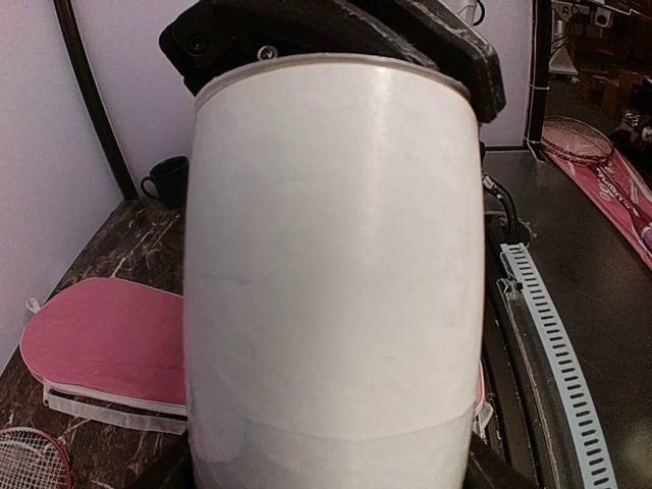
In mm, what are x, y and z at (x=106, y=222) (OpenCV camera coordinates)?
(-497, -56, 721)

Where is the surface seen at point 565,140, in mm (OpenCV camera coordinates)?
(582, -248, 650)

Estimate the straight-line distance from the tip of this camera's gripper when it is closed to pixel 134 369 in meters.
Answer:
0.380

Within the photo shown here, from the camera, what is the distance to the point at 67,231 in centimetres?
63.6

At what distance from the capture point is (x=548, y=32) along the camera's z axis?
0.504m

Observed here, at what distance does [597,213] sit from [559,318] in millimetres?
279

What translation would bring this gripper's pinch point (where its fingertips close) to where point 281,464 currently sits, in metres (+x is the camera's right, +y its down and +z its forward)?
(-0.008, -0.023, -0.049)

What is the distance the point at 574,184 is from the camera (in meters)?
0.553

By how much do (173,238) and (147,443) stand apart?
590mm

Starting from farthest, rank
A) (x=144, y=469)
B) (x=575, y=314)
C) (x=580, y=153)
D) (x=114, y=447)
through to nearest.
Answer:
(x=580, y=153)
(x=575, y=314)
(x=114, y=447)
(x=144, y=469)

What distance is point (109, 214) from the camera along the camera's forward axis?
78.4 cm

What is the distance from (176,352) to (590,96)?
395.6 cm

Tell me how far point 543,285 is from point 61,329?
71.0 cm

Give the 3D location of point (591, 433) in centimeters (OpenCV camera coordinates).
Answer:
(27.0, 18.5, 23.6)

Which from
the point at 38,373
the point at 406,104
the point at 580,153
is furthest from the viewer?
the point at 580,153

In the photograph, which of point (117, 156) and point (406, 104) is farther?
point (117, 156)

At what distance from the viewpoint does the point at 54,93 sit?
1.896 ft

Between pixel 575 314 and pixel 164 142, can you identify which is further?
pixel 164 142

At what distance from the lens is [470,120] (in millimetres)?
59

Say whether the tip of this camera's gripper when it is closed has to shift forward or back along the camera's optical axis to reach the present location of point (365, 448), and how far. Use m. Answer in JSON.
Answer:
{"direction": "back", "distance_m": 0.049}

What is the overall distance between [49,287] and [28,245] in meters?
0.100

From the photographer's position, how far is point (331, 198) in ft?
0.146

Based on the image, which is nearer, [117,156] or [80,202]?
[80,202]

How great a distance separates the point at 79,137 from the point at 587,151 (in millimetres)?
1178

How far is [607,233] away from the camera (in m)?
0.436

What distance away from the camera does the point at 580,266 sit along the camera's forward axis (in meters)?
0.404

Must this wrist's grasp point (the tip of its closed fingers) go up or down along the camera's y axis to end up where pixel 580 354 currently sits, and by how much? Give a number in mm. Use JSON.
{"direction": "down", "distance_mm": 69}
